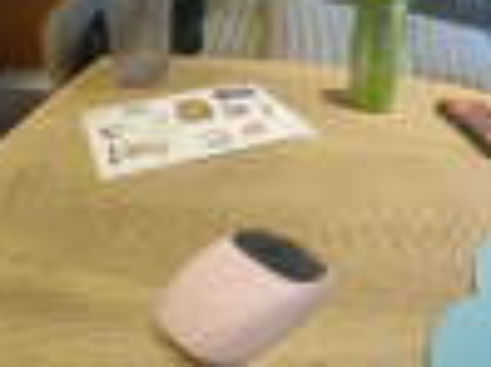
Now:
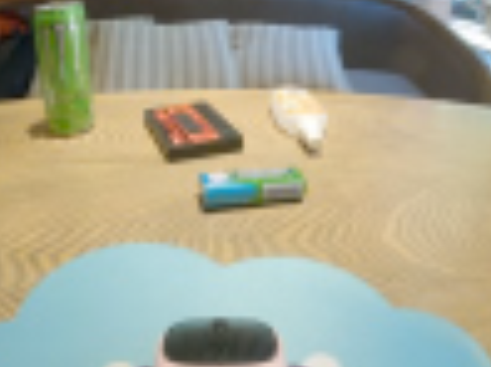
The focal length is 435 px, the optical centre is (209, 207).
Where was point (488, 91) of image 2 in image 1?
out of view
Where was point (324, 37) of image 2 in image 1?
[481, 39]
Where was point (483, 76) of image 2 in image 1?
out of view
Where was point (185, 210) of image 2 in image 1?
out of view
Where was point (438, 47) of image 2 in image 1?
out of view
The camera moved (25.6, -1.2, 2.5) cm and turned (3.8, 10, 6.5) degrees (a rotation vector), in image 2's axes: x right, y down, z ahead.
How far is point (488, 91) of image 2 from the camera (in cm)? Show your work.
Match in image 1: out of view, so can't triangulate
Depth ≈ 97.6 cm
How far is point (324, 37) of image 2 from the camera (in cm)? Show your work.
Match in image 1: (481, 39)
Lens distortion: too large to triangulate
Depth ≈ 131.3 cm
